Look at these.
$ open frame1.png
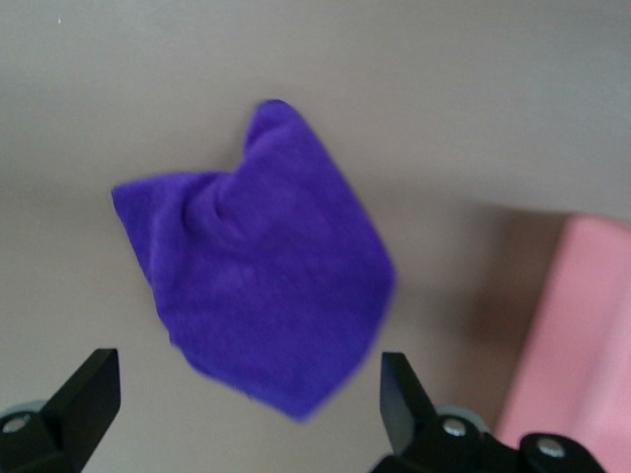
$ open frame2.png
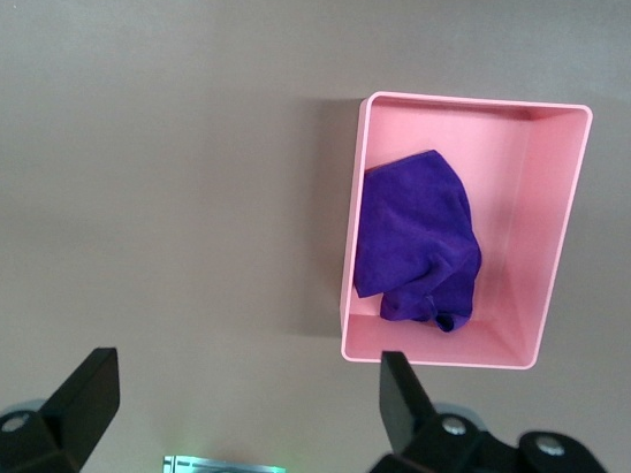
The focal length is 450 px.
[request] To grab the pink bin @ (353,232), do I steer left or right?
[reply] right
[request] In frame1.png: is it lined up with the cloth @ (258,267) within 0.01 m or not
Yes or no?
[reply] no
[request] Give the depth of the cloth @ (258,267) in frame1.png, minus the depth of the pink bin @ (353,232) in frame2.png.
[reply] -0.144 m
